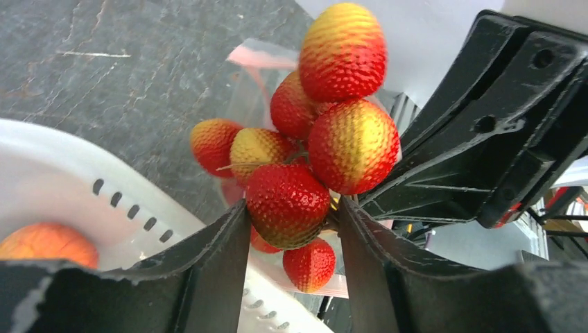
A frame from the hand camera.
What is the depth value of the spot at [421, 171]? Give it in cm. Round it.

15 centimeters

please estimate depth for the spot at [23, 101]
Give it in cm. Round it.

28 centimeters

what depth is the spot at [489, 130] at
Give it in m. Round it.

0.14 meters

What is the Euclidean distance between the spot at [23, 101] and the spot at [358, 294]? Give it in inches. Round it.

14 inches

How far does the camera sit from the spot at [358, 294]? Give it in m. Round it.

0.10 meters

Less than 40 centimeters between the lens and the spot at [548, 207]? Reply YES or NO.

NO

